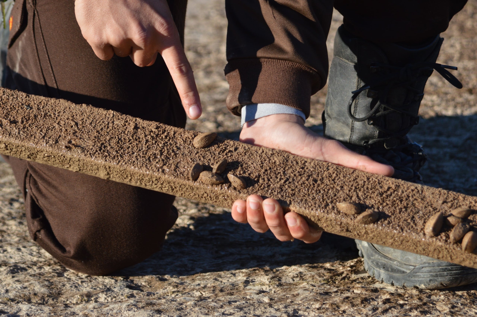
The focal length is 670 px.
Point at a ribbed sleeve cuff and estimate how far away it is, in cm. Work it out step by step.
Location: (270, 84)
Edges: (228, 82), (321, 85)
Size in the image = √((321 - 228)² + (85 - 82)²) = 93 px
Physical size ≈ 10.0 cm
Distance from the camera = focal length · physical size / size in the image = 670 · 10.0 / 93 = 72.0 cm
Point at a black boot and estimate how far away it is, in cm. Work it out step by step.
Location: (381, 98)
Edges: (377, 44), (395, 177)
Size in the image = √((395 - 377)² + (177 - 44)²) = 134 px
Physical size ≈ 16.1 cm
Distance from the camera = focal length · physical size / size in the image = 670 · 16.1 / 134 = 80.5 cm
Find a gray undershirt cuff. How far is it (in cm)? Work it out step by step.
Location: (267, 111)
Edges: (241, 112), (302, 111)
Size in the image = √((302 - 241)² + (112 - 111)²) = 61 px
Physical size ≈ 6.6 cm
Distance from the camera = focal length · physical size / size in the image = 670 · 6.6 / 61 = 72.5 cm
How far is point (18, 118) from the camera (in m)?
0.720
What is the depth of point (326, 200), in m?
0.667
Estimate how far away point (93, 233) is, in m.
0.789
